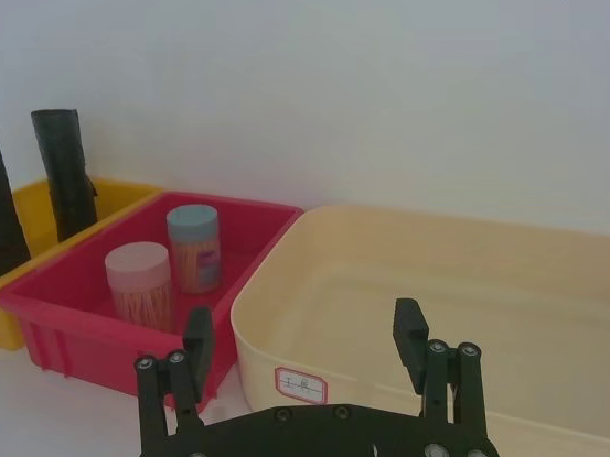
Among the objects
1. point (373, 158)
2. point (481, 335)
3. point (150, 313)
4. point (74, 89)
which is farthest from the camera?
point (74, 89)

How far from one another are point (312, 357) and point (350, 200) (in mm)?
179

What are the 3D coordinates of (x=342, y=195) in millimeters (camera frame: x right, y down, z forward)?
(41, -36, 478)

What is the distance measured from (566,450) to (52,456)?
0.311 metres

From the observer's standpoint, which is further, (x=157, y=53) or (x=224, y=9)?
(x=157, y=53)

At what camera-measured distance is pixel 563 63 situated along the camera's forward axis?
14.63 inches

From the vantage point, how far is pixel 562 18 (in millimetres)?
359

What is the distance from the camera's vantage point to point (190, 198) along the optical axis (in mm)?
503

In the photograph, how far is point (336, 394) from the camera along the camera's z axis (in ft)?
0.791

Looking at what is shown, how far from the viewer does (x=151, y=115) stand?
1.645 feet

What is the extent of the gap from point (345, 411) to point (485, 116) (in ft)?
1.186

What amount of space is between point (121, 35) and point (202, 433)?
0.480 metres

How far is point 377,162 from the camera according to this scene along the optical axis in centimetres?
45.2

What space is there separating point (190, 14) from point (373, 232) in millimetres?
295

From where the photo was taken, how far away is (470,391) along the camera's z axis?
137 millimetres

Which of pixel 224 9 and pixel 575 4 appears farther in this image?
pixel 224 9

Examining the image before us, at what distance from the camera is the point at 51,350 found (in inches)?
12.85

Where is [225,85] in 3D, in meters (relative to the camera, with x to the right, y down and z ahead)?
(-0.085, -0.154, 0.459)

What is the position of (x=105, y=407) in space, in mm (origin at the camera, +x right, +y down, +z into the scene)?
(-151, 136, 320)

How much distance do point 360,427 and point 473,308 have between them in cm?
34.8

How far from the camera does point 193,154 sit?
1.668 ft

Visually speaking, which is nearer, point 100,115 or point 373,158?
point 373,158

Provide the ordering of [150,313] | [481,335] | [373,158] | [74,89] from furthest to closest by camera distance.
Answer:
[74,89]
[373,158]
[481,335]
[150,313]
